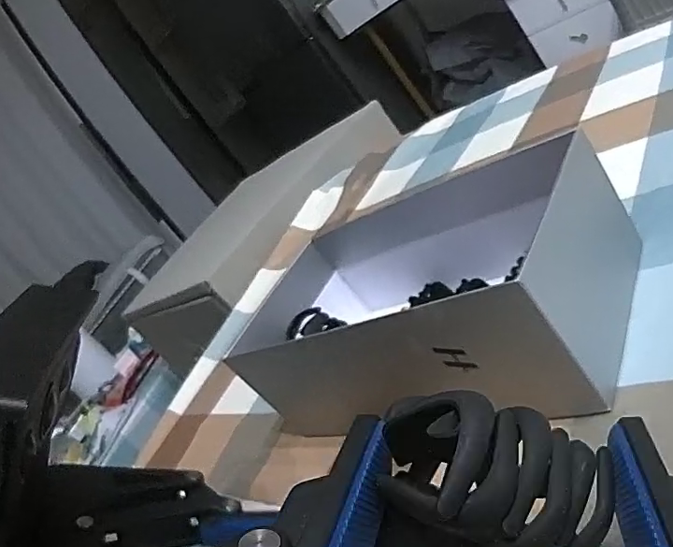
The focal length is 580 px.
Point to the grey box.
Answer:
(487, 352)

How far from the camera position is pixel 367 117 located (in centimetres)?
76.2

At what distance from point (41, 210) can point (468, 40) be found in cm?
276.7

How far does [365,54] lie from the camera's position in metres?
2.149

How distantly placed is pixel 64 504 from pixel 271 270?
1.418 feet

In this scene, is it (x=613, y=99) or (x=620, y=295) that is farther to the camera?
(x=613, y=99)

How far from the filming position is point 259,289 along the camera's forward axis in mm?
597

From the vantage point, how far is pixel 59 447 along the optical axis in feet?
3.610

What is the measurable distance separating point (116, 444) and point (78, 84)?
9.069 feet

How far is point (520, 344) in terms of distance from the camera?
17.3 cm

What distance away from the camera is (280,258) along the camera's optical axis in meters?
0.624

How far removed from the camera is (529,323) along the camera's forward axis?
0.165 meters

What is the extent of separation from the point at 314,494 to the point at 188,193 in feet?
10.760

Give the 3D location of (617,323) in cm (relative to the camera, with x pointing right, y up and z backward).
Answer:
(10.4, -1.9, -19.6)

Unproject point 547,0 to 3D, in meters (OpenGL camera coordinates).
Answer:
(0.592, 0.840, -1.526)

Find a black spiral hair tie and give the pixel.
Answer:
(515, 483)

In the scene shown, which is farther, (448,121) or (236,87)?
(236,87)

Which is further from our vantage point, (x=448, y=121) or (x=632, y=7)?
(x=632, y=7)

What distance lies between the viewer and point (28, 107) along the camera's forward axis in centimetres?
324.7
